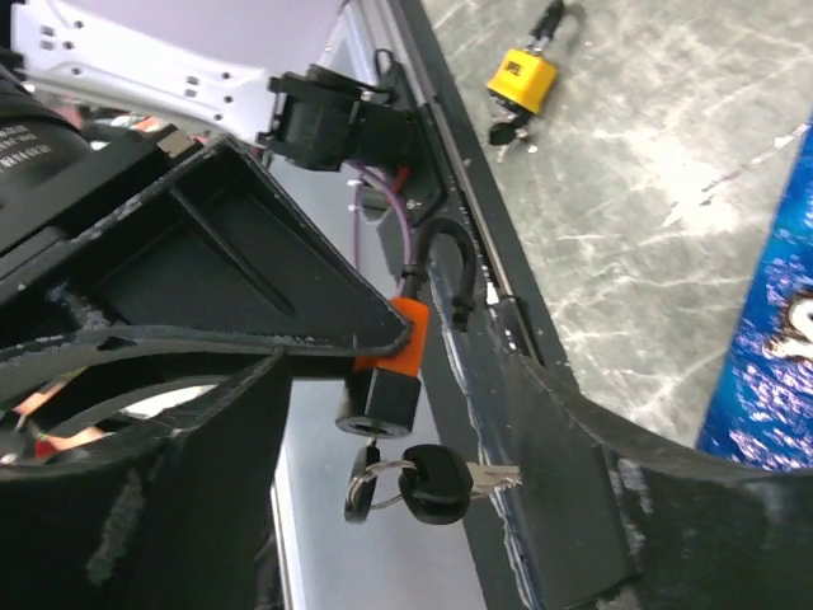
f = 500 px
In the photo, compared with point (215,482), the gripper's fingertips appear higher.
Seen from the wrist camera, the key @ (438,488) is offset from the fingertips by 0.5 inches to the right.
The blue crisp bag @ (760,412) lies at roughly 8.8 inches from the camera.
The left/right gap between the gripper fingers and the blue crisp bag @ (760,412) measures 6.3 inches to the right.
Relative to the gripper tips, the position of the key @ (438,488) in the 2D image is lower.
